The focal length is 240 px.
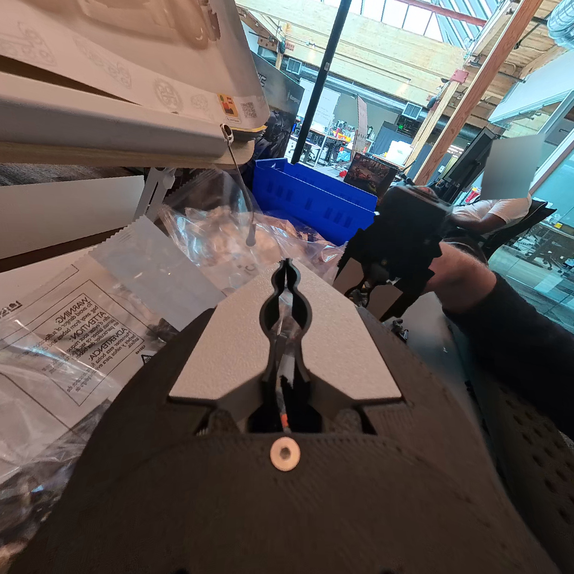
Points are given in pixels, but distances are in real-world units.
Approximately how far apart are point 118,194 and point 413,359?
51.0cm

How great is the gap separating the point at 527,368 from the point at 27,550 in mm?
433

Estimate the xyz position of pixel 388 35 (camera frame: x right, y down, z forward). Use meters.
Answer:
(2.073, -5.117, 4.904)

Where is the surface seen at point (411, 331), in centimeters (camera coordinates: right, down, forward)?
(19.7, 7.0, 37.9)

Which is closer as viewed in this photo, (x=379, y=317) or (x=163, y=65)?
(x=163, y=65)

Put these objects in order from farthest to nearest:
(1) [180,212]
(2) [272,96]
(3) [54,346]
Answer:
(2) [272,96], (1) [180,212], (3) [54,346]

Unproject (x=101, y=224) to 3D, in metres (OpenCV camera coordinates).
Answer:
(-0.260, -0.088, 0.338)

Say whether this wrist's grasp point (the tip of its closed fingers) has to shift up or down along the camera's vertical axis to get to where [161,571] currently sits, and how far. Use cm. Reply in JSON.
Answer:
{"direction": "down", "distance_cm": 5.8}

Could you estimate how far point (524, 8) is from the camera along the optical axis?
251.9cm

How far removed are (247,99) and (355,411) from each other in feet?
0.828

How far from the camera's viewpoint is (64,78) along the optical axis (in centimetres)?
10.5

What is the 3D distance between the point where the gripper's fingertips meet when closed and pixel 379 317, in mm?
147

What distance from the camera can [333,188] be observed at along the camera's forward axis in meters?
0.673

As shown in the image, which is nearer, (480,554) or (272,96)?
(480,554)

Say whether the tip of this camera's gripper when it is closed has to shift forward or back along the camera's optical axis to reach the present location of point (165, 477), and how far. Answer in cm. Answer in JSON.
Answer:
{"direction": "back", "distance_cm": 10.6}

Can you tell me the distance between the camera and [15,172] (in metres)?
1.606

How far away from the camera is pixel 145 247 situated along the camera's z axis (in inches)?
5.63

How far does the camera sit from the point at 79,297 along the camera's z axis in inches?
8.88

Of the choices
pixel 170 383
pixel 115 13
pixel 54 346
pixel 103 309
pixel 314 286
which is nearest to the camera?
pixel 170 383

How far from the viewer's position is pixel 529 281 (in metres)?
3.732

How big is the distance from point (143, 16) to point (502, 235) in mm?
1569

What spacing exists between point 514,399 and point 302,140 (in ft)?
5.134

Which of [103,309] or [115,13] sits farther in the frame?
[103,309]

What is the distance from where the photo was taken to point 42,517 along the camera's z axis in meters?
0.119

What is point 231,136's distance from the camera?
0.184m

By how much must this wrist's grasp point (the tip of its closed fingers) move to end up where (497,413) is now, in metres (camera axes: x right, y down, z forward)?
(0.235, 0.156, 0.117)

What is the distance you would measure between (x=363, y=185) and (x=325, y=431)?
1713mm
